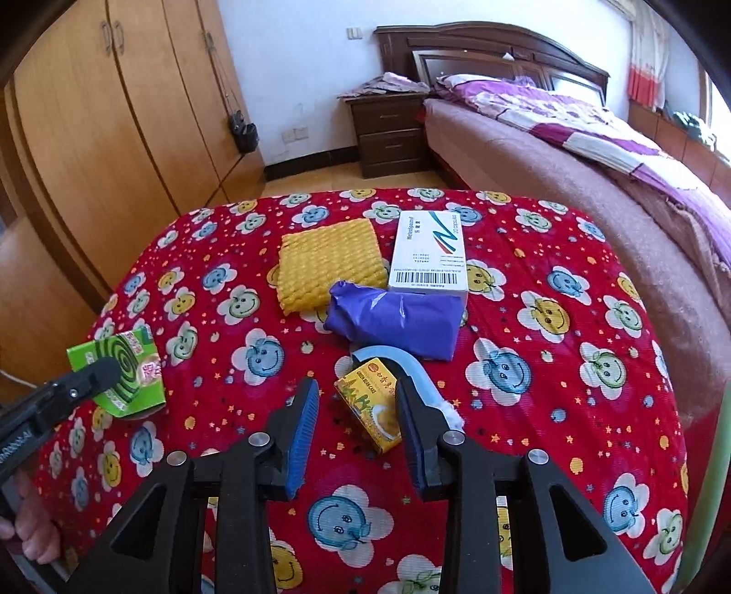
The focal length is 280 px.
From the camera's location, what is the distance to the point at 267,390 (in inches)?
6.16

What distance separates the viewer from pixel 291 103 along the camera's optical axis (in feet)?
4.620

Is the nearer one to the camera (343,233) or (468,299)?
(468,299)

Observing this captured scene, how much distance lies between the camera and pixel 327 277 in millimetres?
183

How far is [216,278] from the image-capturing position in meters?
0.234

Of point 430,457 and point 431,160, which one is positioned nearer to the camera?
point 430,457

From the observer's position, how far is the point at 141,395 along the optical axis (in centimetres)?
12.7

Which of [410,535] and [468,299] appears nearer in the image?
[410,535]

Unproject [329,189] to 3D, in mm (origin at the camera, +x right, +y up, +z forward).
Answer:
(-174, 718, 1544)

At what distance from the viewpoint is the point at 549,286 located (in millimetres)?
169

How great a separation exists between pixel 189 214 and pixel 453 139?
115.3 centimetres

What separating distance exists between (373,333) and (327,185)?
1.636 meters

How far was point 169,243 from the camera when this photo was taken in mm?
309

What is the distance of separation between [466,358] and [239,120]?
5.362 ft

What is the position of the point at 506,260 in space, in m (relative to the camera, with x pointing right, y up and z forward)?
(0.112, 0.039, 0.192)

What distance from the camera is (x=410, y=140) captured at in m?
1.383

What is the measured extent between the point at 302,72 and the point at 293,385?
1914 mm
